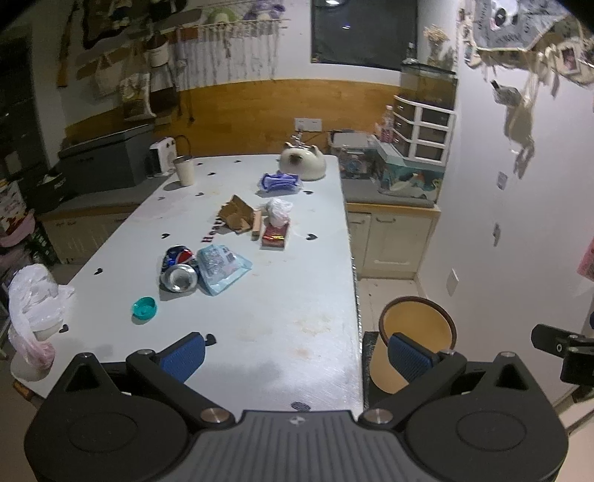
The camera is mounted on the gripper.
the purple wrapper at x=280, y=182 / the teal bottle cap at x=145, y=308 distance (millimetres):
559
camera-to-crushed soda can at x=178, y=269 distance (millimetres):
504
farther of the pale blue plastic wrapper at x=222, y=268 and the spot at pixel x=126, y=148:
spot at pixel x=126, y=148
